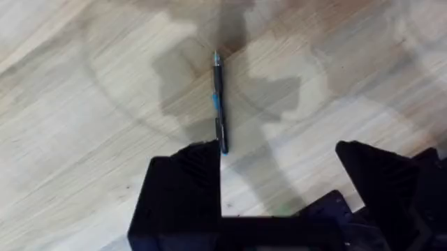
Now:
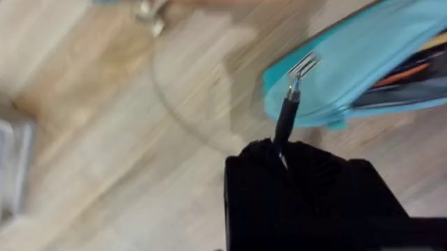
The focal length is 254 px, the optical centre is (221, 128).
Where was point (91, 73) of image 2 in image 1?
out of view
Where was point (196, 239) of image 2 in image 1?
[142, 135]
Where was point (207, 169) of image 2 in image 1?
[162, 44]
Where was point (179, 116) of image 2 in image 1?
out of view
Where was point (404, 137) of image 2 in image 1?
[362, 25]
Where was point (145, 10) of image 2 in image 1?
out of view
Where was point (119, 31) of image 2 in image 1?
out of view
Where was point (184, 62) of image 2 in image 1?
out of view
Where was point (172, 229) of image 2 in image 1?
[113, 121]
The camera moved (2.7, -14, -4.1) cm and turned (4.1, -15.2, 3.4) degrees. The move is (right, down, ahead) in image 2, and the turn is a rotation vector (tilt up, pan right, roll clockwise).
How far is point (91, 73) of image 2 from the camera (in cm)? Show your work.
In image 1: out of view, so can't triangulate
Estimated depth: about 34.8 cm
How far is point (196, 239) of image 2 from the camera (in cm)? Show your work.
In image 1: (142, 135)
Lens distortion: small
Without the rotation = (142, 135) rotated by (-4.1, 15.2, -3.4) degrees = (213, 155)
Shift in y = 155 - 239 = -84 px
Pixels from centre = 155 - 128 = 27 px
Depth = (focal length * move down - pixels from centre * move ahead) / shift = (254 * (-14) - 27 * (-4.1)) / (-84) = (-3556 - (-110.7)) / (-84) = -3445.3 / (-84) = 41.0 cm
